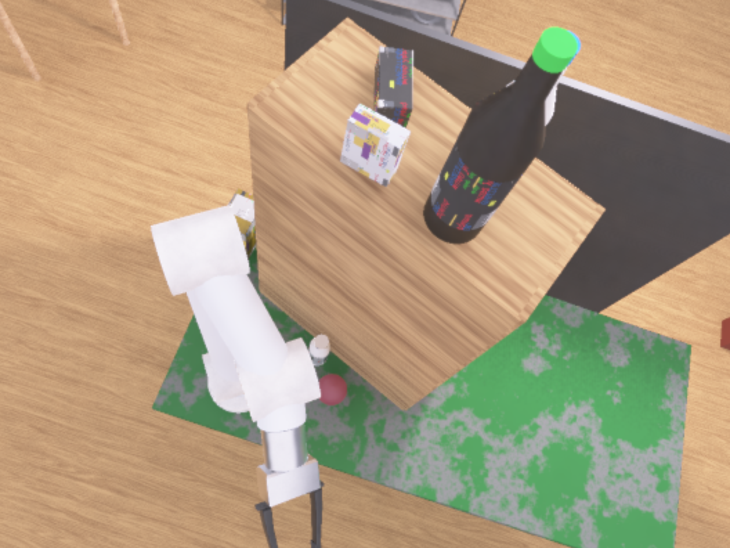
Where along the depth axis is the box at pixel 393,85, counting from the camera? (in feet) Digits only.
=> 2.4
How much is the distance from the bottle at pixel 497,144 to the spot at pixel 250,217? (in feet) Digits only.
=> 2.8
Calculate the distance from the box at pixel 393,85 to the ball at pixel 332,389. (in feet) Digits only.
=> 2.4
The spot at pixel 403,389: less than 2 ft from camera? Answer yes or no.
=> No
Please tell me the depth of the bottle at pixel 497,144 as seen from the camera. (in feet) Digits only.
=> 1.8
